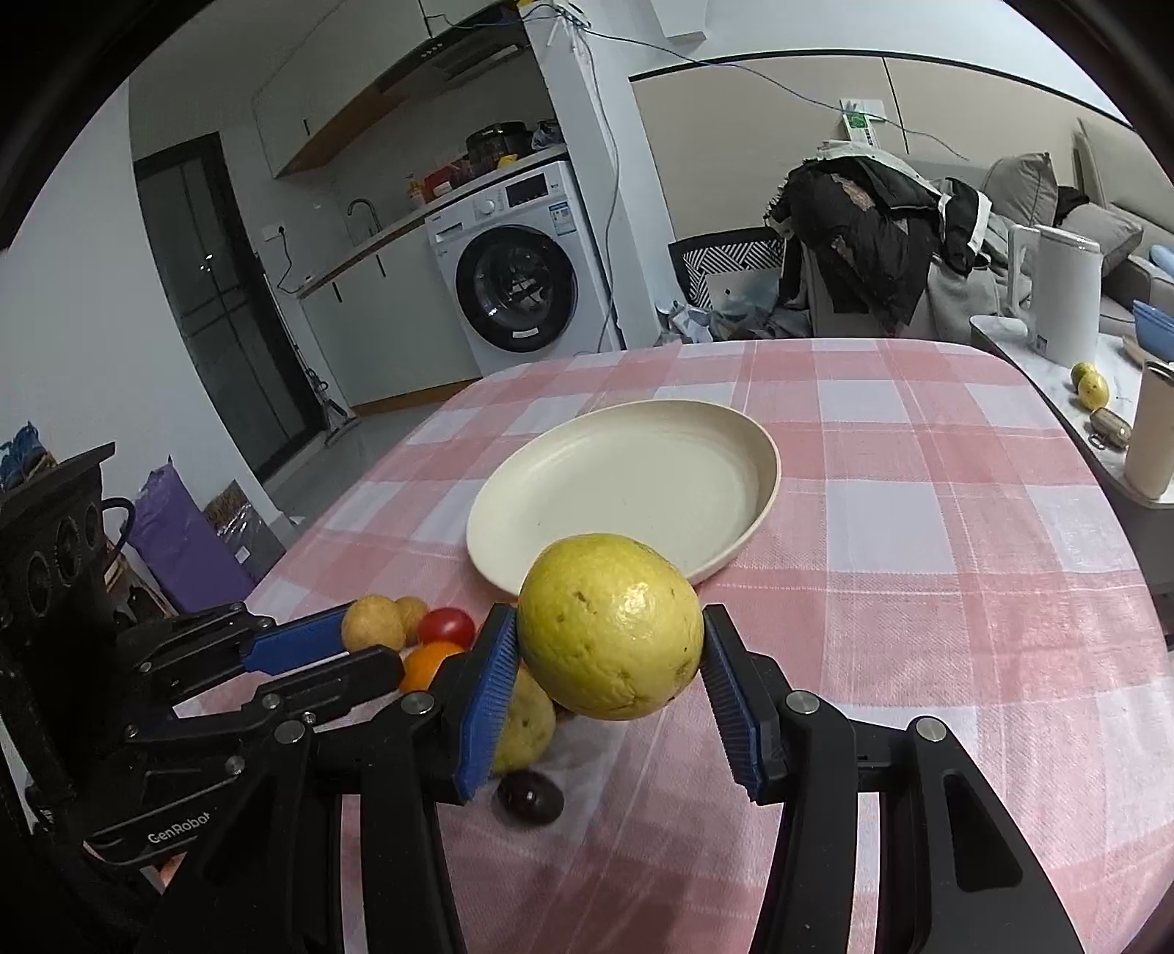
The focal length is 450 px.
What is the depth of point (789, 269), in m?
1.285
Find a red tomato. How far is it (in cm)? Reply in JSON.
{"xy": [446, 624], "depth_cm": 21.6}
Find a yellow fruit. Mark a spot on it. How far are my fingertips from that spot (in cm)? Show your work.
Where the fingertips would meet: at (610, 630), depth ≈ 12.9 cm
Yellow fruit: at (609, 621), depth ≈ 9.5 cm
Ahead = object depth - fingertip depth = 9.5 - 12.9 = -3.4 cm
Right of the fingertips ≈ -0.1 cm
Down from the fingertips ≈ -1.2 cm
Total distance = sqrt(ahead^2 + right^2 + down^2) = sqrt((-3.4)^2 + (-0.1)^2 + (-1.2)^2) = 3.6 cm
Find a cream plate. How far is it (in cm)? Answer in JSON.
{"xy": [682, 478], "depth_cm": 29.4}
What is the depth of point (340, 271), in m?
1.849
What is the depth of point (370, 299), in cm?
190.4
